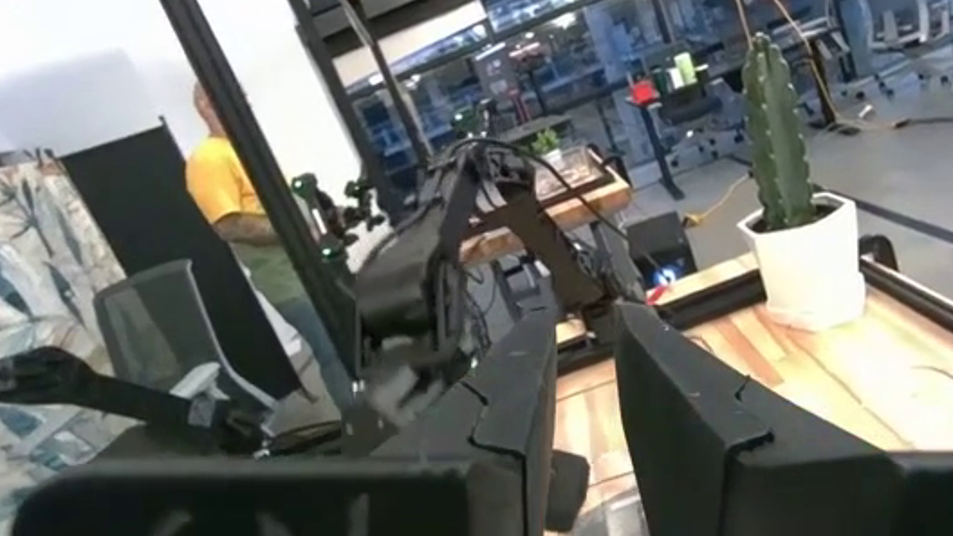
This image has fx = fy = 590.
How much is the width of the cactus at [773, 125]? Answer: Roughly 2.4 inches.
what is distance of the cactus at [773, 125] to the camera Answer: I'd estimate 27.5 inches.
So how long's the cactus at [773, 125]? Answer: It's 9.5 inches long.
